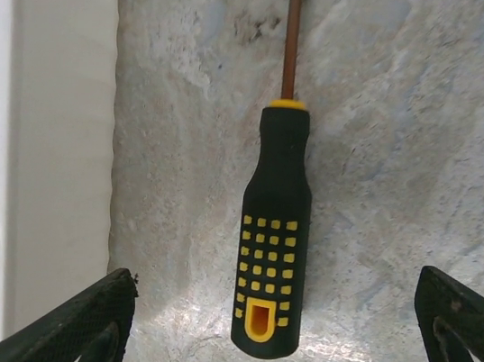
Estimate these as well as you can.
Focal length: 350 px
Query: In this picture, the spot seen at 58,122 is left of the gripper or right?
Result: Left
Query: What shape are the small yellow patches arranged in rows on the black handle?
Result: Roughly square
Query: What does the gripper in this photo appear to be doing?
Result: It seems to be getting ready to pick up a screwdriver.
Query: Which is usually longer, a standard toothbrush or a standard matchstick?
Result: A toothbrush
Query: How much further along its pointing direction must the tool tip go to reach the level of the spot seen at 58,122? In millimetres, please.
Result: About 39 mm
Query: What depth does the camera see the screwdriver seen at 272,230 at? In millimetres, please.
Result: About 122 mm
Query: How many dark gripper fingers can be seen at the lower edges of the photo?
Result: There are two dark gripper fingers.
